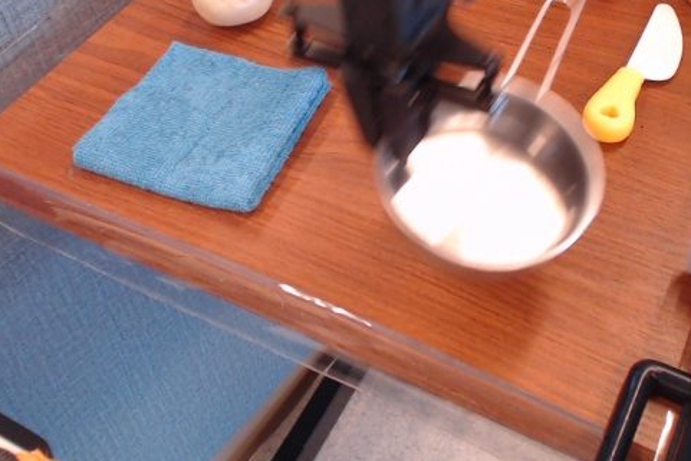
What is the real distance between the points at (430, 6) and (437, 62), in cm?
2.6
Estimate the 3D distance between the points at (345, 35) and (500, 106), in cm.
7.1
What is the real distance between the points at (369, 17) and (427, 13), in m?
0.026
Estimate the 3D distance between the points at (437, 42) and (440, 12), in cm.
2.0
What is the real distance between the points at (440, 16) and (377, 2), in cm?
3.8
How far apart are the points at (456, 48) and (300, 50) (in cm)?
8.0
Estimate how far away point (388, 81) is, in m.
0.376
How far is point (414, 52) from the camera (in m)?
0.351
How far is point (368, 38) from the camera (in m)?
0.355
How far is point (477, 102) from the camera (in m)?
0.358
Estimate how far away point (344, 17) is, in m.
0.372
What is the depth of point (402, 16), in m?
0.340
